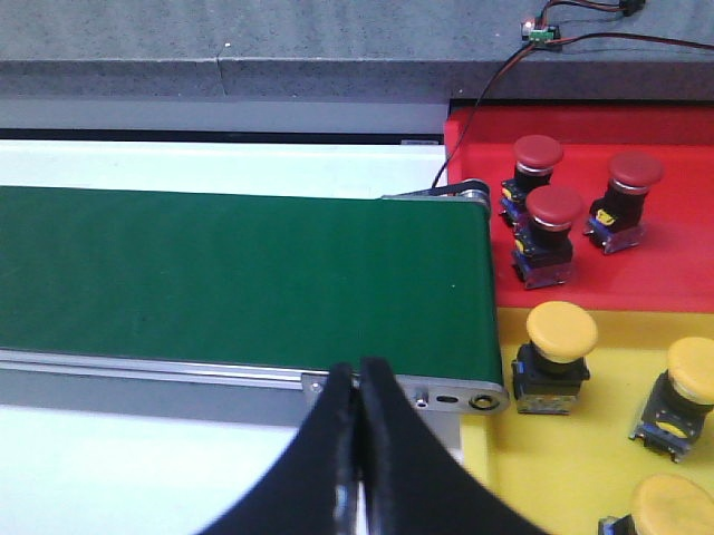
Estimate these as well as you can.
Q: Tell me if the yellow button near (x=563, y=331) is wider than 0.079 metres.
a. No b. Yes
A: a
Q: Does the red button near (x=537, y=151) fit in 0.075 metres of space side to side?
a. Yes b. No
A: a
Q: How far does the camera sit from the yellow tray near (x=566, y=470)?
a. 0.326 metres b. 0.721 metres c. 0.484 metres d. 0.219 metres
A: a
